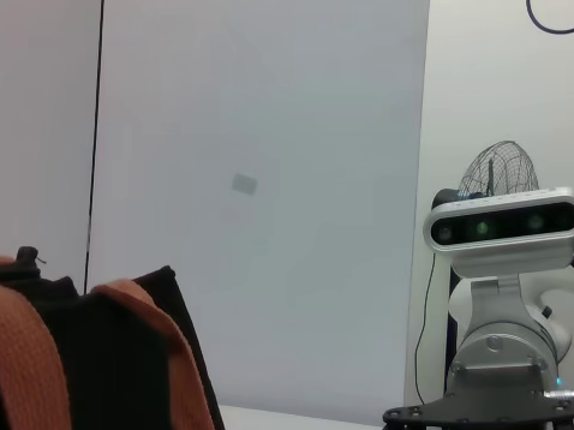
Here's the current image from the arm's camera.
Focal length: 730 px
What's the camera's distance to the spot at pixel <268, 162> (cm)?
Approximately 83.5 cm

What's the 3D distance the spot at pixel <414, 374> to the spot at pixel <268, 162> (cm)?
Approximately 137.1 cm

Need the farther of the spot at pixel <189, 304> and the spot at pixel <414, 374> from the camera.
The spot at pixel <414, 374>

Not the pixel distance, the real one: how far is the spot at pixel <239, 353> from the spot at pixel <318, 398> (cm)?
Approximately 10.5 cm

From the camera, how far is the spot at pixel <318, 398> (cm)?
Approximately 82.9 cm

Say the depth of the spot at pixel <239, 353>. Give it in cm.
Approximately 85.1 cm

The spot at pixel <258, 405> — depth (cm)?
Approximately 84.3 cm

